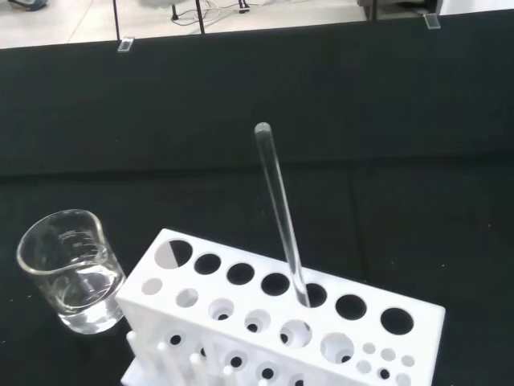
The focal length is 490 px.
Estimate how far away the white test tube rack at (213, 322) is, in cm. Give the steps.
True size ≈ 23.3 cm
Edges: (121, 307), (442, 307)
Size in the image = 442 - 121 = 321 px
Distance = focal length * true size / size in the image = 490 * 23.3 / 321 = 35.6 cm
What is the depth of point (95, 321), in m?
0.44
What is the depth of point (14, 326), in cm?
46.0
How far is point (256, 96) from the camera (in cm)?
68.5
